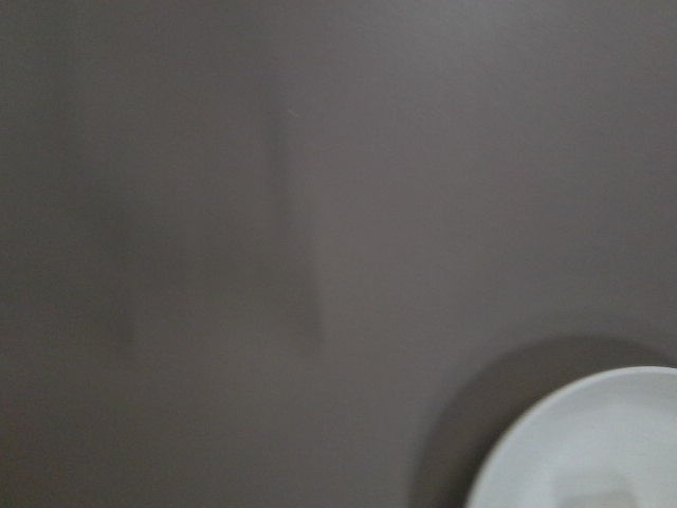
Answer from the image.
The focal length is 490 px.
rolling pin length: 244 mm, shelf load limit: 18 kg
From the camera, how far is the plate seen at (592, 445), in m? Digits only. 0.245
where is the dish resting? it's sitting on a plain, dark grey-brown surface.
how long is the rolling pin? 244 mm
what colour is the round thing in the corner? white or light grey
What is the depth value of the point at (102, 315), in m? Digits only. 0.231
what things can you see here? a round dish on a plain surface
What's the z-distance of the point at (432, 182) from the camera, in m? Digits only. 0.250
From the viewpoint of this shot, is the point at (125, 52) under 0.2 m away? nope
